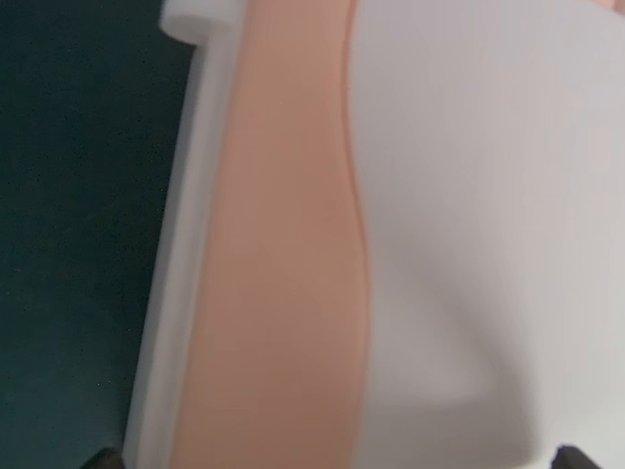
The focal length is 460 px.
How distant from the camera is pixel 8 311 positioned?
0.653 feet

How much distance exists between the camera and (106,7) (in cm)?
19.8

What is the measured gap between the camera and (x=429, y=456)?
95mm

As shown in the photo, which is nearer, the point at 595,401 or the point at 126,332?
the point at 595,401

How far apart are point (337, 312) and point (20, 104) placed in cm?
17.3

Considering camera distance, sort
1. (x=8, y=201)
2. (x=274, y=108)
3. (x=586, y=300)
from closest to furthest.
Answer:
(x=274, y=108), (x=586, y=300), (x=8, y=201)

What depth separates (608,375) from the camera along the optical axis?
4.17 inches

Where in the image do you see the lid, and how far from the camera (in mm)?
[509,179], 92 mm

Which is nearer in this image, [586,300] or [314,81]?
[314,81]

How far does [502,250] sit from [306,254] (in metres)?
0.04

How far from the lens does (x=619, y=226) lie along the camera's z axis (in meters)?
0.10

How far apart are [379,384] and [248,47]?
0.204ft

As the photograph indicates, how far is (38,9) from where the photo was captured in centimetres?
19.0

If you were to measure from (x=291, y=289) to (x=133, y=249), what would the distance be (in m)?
0.15

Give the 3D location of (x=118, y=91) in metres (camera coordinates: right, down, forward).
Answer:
(-0.083, -0.058, 0.202)

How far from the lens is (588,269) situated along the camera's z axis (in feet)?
0.33

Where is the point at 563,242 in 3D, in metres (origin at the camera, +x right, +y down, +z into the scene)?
(0.055, 0.001, 0.098)

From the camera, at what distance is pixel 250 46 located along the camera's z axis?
2.95 inches
